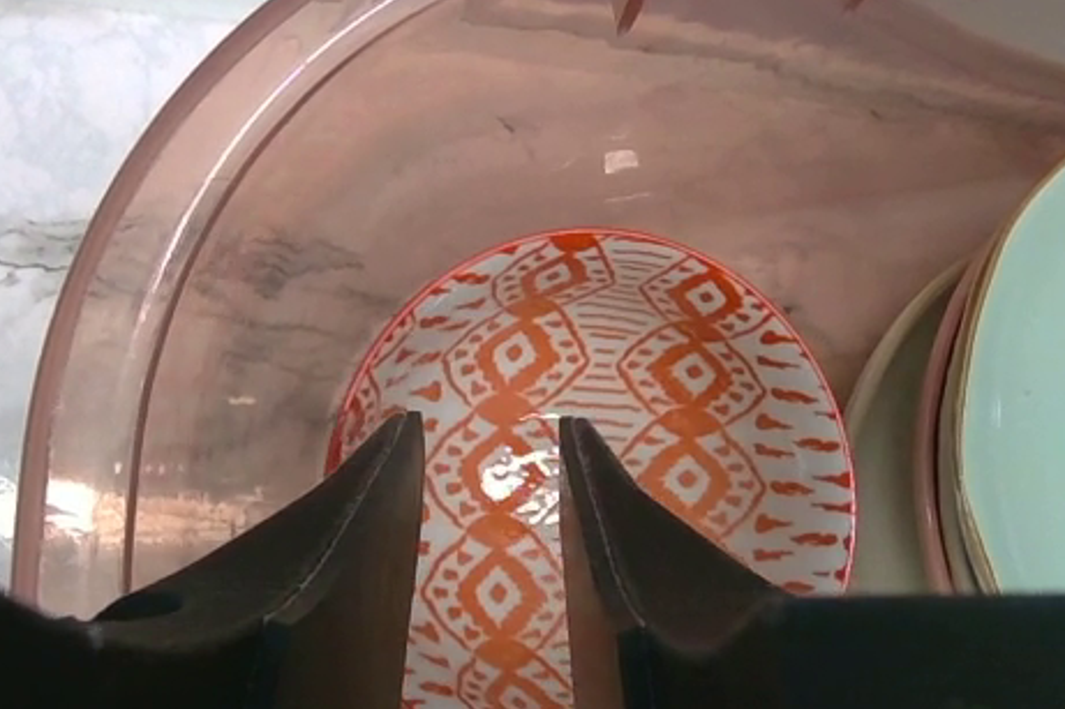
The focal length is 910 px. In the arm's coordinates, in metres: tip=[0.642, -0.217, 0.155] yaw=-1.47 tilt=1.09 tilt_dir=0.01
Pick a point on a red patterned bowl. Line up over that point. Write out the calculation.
Red patterned bowl: pixel (622, 329)
Spot straight below the gripper: (448, 465)
Error right in the image ≈ 0.042 m
Error up in the image ≈ 0.033 m
Image right, in the arm's axes = (cos(yaw), sin(yaw)) = (cos(-1.47), sin(-1.47)) = (0.101, -0.995)
Image up, in the arm's axes = (-sin(yaw), cos(yaw)) = (0.995, 0.101)
Move = error right × image right + error up × image up = 0.042 × (0.101, -0.995) + 0.033 × (0.995, 0.101) = (0.037, -0.038) m
New position = tip + move = (0.642, -0.217) + (0.037, -0.038) = (0.679, -0.255) m
Length of the move = √(0.037² + (-0.038)²) = 0.053 m
Lined up already (within 0.02 m)? 0.053 ≥ 0.02, so no
